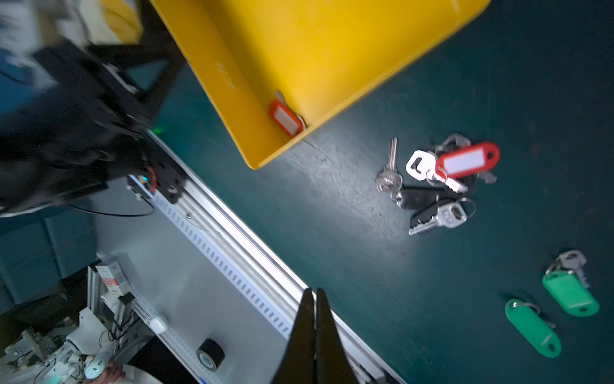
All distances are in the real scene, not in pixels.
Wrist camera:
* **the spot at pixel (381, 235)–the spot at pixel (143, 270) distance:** 57.4 cm
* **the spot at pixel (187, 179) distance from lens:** 34.3 cm
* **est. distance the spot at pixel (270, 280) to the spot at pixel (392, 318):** 17.9 cm
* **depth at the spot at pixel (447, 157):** 18.9 cm
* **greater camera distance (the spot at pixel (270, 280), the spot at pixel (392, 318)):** the spot at pixel (270, 280)
